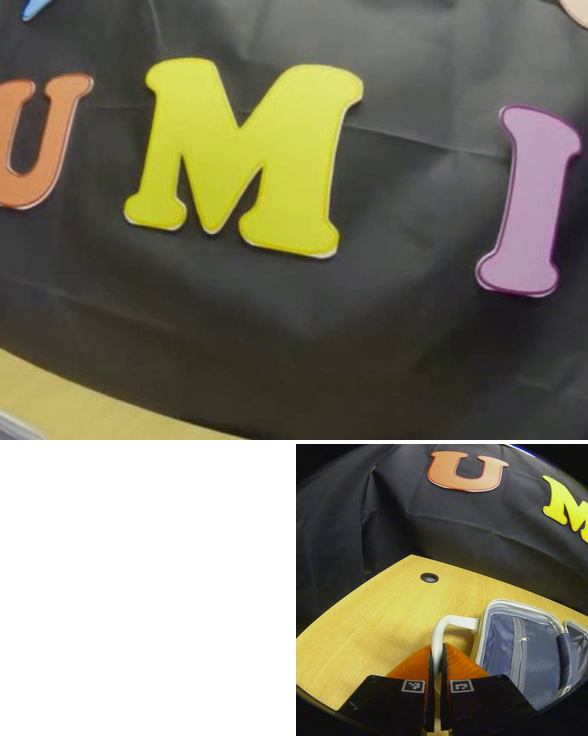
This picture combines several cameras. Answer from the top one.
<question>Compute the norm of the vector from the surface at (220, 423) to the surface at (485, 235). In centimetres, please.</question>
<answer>59.4 cm</answer>
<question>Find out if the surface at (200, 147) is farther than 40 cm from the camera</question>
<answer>yep</answer>
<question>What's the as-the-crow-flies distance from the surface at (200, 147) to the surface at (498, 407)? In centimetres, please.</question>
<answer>72.4 cm</answer>
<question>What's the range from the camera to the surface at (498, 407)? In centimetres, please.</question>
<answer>64.2 cm</answer>
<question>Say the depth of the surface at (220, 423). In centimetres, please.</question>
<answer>70.9 cm</answer>
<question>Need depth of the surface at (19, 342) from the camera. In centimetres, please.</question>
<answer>79.2 cm</answer>
